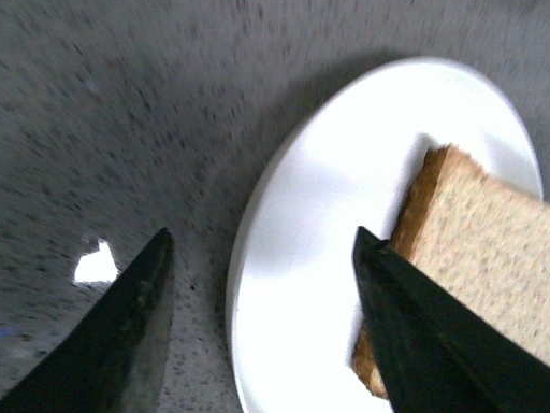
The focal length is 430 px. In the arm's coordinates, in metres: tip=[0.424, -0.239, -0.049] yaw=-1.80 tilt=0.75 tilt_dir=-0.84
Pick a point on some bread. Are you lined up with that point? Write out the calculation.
Bread: pixel (481, 238)
Going straight down, the gripper lands at: (179, 227)
Gap right in the picture ≈ 0.129 m
Gap up in the picture ≈ -0.005 m
Picture right, in the arm's axes = (cos(yaw), sin(yaw)) = (cos(-1.80), sin(-1.80)) = (-0.227, -0.974)
Picture up, in the arm's axes = (-sin(yaw), cos(yaw)) = (0.974, -0.227)
Move = gap right × picture right + gap up × picture up = 0.129 × (-0.227, -0.974) + (-0.005) × (0.974, -0.227) = (-0.034, -0.125) m
Target = tip + move = (0.424, -0.239) + (-0.034, -0.125) = (0.390, -0.364) m
Distance to move = √((-0.034)² + (-0.125)²) = 0.130 m
Lined up (within 0.02 m)? 0.130 ≥ 0.02, so no
